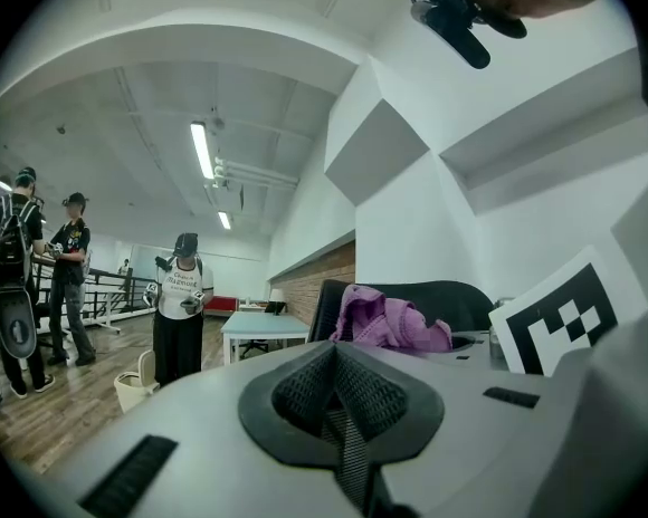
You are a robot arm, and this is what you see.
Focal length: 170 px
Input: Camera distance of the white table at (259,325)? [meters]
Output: About 1.531 meters from the camera.
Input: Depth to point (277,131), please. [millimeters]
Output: I'd say 1878 millimeters.
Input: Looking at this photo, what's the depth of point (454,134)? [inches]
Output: Somewhere near 13.2 inches.
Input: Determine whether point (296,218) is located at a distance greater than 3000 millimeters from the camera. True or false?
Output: False.
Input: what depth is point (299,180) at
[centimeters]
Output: It's roughly 249.8 centimeters from the lens.
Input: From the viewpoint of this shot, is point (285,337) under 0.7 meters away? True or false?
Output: False.
